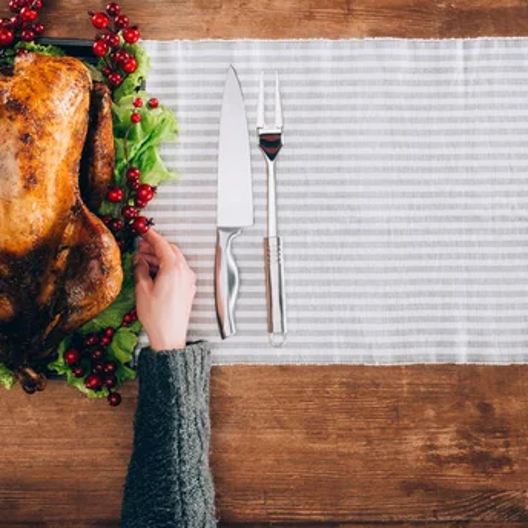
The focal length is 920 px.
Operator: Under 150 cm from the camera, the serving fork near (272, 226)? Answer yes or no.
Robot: Yes.
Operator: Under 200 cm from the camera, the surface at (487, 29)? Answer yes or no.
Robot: Yes.
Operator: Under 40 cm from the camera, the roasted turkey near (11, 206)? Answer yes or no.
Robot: No.
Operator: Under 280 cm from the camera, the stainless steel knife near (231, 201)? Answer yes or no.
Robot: Yes.
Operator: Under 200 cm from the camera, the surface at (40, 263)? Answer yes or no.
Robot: Yes.
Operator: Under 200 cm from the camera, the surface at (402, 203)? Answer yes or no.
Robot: Yes.
